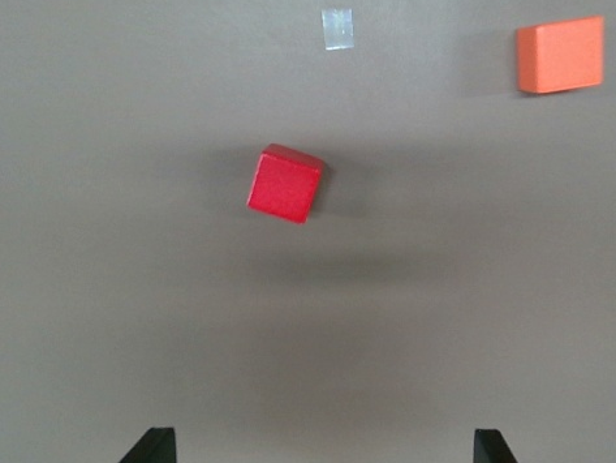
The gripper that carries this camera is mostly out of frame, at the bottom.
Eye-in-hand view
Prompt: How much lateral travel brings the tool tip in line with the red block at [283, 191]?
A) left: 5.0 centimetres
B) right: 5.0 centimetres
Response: A

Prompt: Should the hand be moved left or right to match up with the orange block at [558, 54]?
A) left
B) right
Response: B

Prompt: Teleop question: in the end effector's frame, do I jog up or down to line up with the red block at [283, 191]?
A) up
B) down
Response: A

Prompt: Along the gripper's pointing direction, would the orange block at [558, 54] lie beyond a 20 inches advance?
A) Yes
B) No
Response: B

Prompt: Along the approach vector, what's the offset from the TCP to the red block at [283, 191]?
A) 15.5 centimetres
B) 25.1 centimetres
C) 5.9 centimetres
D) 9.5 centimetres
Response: B

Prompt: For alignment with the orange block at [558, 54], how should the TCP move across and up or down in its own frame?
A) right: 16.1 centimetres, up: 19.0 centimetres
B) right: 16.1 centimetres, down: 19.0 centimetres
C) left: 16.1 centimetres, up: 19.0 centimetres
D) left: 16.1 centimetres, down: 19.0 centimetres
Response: A

